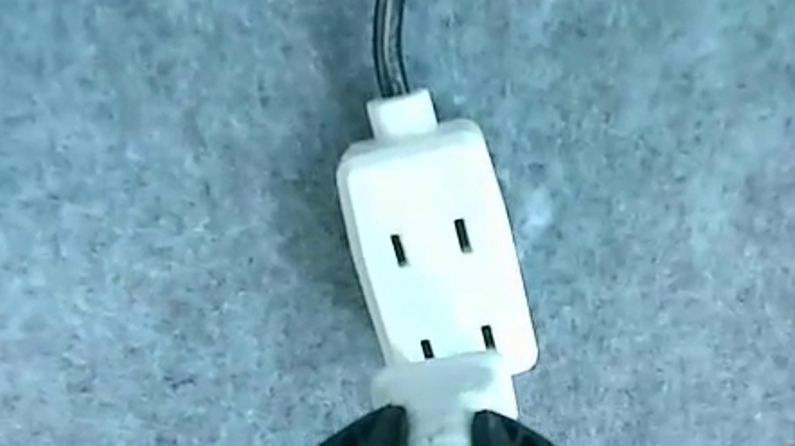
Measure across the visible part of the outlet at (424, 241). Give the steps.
Physical size: about 3.0 cm
Edge pixels: (352, 259), (510, 222)
Size in pixels = sqrt((510 - 352)^2 + (259 - 222)^2) = 162 px
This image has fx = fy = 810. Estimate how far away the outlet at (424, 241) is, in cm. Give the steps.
Distance from the camera = focal length * physical size / size in pixels = 810 * 3.0 / 162 = 15.0 cm
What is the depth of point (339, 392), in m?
0.17
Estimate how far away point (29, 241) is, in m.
0.16
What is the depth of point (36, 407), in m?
0.17
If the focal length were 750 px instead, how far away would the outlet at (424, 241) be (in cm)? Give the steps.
Distance from the camera = focal length * physical size / size in pixels = 750 * 3.0 / 162 = 13.9 cm
